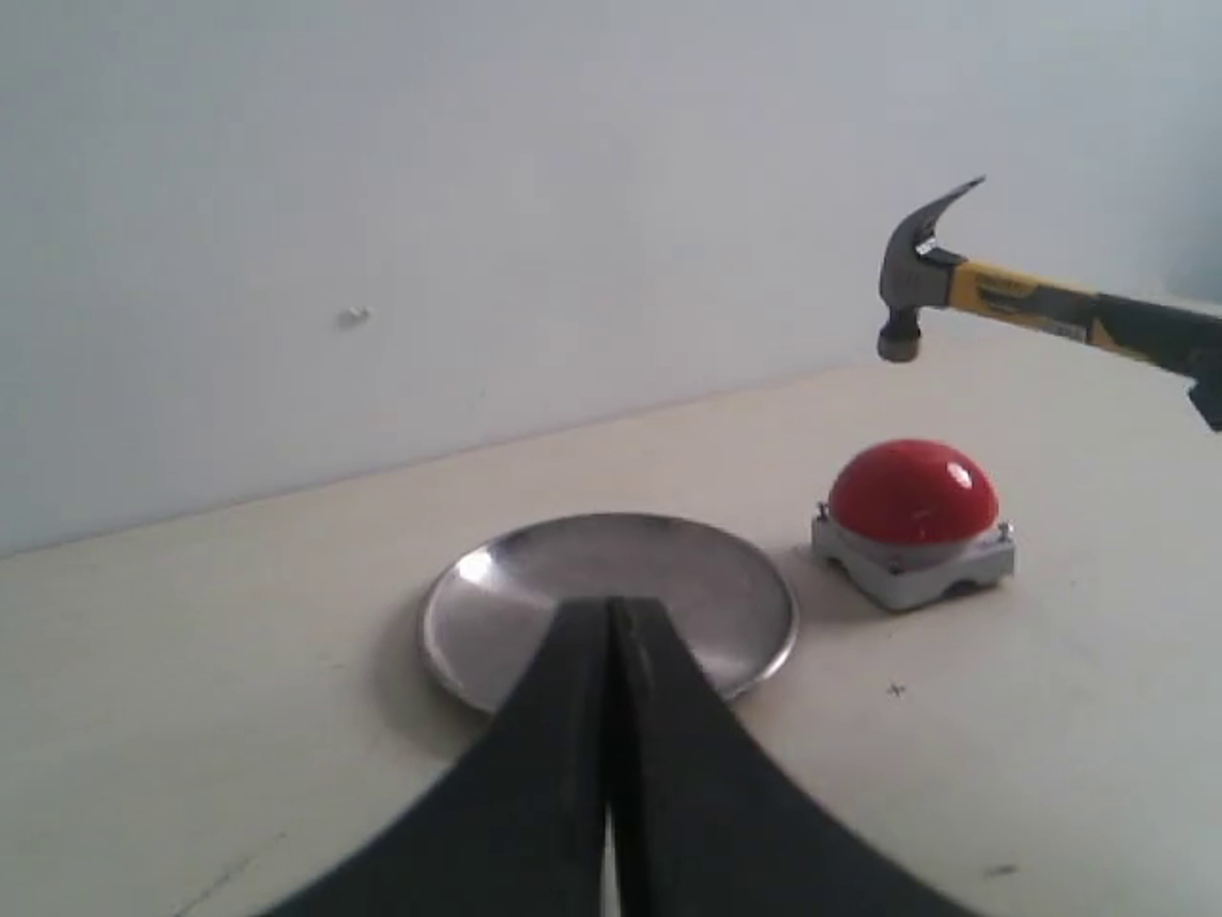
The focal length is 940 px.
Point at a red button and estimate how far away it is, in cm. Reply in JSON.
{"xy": [909, 491], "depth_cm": 52.1}
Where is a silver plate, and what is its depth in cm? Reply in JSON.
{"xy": [489, 610], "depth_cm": 53.0}
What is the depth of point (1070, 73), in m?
0.891
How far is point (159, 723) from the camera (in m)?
0.468
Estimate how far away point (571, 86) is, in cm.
69.2
